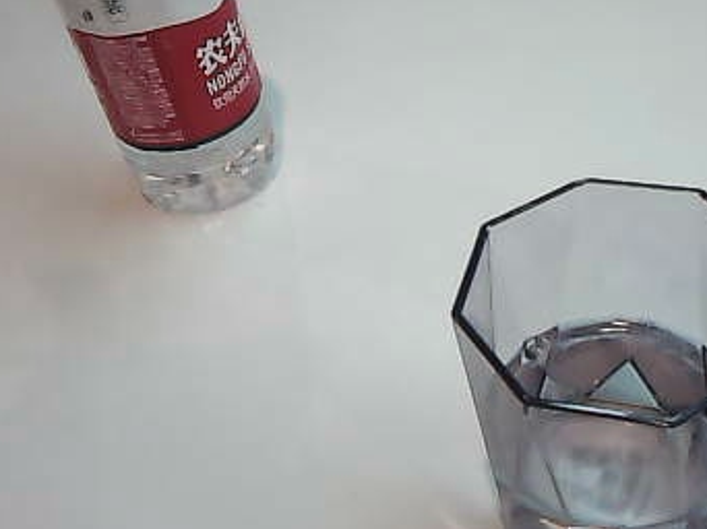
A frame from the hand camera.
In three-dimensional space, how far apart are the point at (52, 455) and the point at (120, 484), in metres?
0.030 metres
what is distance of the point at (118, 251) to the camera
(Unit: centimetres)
40.8 centimetres
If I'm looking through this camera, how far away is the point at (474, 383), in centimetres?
22.4 centimetres
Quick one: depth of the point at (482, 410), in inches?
9.0 inches
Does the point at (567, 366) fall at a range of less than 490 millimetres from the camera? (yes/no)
yes
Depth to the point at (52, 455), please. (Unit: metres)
0.337 metres
